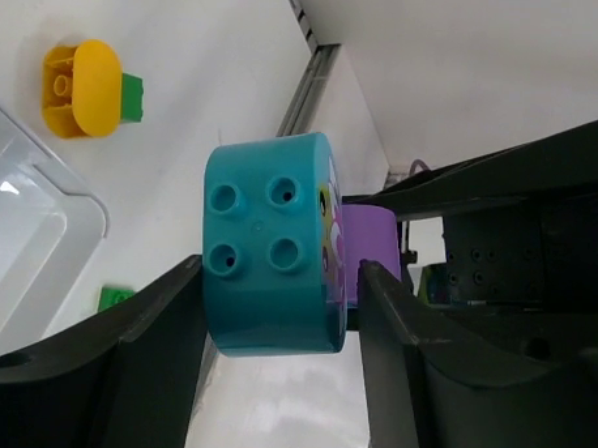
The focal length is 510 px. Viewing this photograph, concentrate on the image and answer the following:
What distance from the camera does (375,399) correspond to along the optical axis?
111 mm

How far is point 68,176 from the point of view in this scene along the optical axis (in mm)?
309

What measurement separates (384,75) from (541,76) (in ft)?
0.686

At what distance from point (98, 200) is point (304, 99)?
1.277ft

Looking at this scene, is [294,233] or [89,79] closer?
[294,233]

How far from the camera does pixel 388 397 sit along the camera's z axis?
0.308ft

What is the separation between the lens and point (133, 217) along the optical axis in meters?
0.403

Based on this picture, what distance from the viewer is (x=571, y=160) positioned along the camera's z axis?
0.166 meters

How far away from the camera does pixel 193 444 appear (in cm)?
46.9

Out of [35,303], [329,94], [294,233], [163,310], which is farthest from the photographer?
[329,94]

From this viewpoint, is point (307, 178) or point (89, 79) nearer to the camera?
point (307, 178)

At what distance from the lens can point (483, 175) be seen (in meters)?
0.179

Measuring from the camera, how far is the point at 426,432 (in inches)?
2.62

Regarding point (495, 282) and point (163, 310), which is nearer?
point (163, 310)

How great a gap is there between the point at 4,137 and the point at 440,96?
60.7 cm

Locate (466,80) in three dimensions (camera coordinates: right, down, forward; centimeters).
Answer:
(23.3, -19.9, 70.3)

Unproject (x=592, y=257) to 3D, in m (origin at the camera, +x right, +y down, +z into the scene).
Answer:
(0.102, 0.012, 0.176)

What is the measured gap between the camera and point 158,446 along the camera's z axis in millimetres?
99

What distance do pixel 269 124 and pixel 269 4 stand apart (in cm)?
13.4

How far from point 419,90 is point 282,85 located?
246 millimetres

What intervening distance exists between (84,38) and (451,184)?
291 mm

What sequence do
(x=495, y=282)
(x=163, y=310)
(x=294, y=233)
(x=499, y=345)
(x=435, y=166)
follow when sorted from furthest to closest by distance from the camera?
1. (x=435, y=166)
2. (x=495, y=282)
3. (x=499, y=345)
4. (x=294, y=233)
5. (x=163, y=310)

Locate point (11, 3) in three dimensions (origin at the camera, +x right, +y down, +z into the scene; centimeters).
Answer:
(-17.5, -13.5, 30.6)
